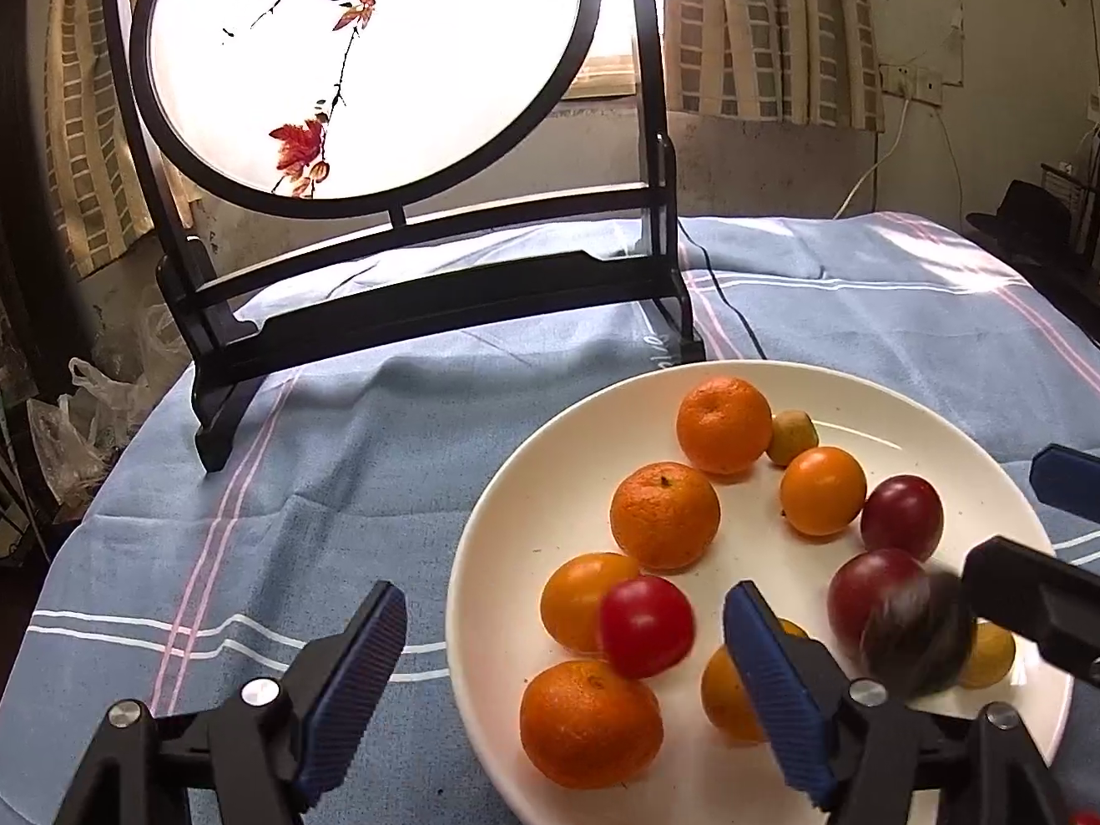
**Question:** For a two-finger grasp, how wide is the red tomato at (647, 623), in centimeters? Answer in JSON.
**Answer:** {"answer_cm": 2.8}

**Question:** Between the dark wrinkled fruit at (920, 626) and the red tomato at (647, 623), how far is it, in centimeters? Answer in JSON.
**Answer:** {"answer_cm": 8.2}

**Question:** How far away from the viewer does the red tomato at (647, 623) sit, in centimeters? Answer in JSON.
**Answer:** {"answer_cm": 13.8}

